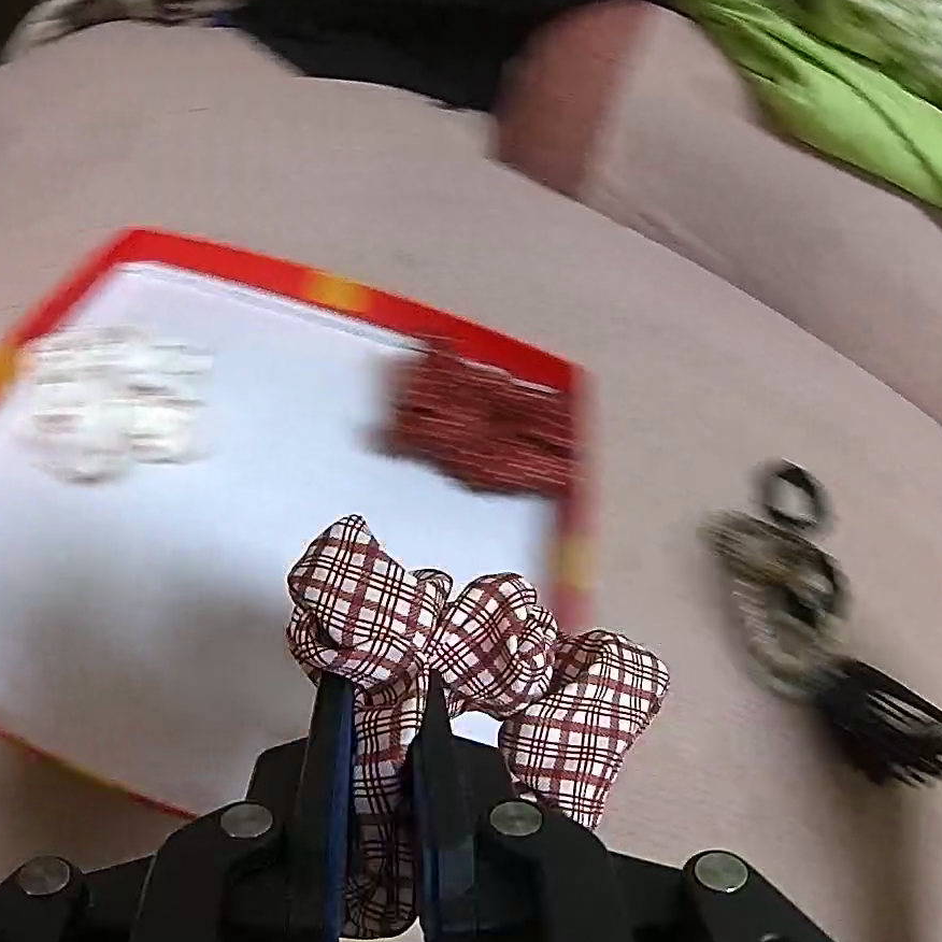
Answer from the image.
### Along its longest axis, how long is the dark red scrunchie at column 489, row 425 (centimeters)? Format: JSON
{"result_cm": 9.0}

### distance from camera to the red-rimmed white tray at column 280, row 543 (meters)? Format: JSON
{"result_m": 0.261}

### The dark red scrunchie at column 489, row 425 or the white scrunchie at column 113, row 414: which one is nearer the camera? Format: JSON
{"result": "white scrunchie"}

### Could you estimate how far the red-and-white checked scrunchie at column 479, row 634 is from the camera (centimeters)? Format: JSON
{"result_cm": 11.8}

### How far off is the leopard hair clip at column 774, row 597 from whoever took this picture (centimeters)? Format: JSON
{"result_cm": 31.7}

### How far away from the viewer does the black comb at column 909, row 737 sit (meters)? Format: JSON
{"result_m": 0.247}

